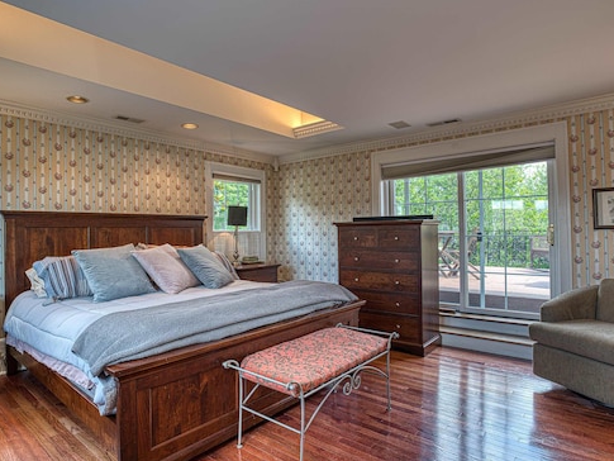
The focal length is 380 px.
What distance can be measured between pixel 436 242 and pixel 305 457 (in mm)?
2803

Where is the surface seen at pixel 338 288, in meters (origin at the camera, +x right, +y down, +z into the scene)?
(0.26, 0.49, 3.29)

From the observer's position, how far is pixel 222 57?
245 cm

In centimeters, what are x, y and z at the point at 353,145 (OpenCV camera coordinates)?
(59, -110, 493)

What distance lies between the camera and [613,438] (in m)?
2.34

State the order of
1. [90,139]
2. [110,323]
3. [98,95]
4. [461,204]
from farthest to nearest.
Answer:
[461,204] > [90,139] > [98,95] > [110,323]

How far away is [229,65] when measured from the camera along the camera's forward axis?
8.42ft

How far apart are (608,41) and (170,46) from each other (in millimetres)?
2673

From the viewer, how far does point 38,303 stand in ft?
8.56

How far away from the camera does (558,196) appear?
3.75 m

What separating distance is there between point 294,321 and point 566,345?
1.97 m

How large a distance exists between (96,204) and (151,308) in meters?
2.04

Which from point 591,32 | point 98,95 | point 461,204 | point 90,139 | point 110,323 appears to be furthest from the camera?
point 461,204

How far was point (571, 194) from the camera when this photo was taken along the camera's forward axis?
12.1ft

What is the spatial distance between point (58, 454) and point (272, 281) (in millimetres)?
3212

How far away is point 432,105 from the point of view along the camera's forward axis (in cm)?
354

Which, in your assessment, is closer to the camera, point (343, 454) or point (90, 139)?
point (343, 454)

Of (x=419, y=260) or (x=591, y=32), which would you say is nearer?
(x=591, y=32)

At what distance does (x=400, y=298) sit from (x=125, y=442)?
288 cm

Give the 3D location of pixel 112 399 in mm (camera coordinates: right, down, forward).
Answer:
(-908, 784, 1713)

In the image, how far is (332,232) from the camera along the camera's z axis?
5101 millimetres

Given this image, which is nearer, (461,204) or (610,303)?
(610,303)

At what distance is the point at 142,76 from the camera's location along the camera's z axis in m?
2.99
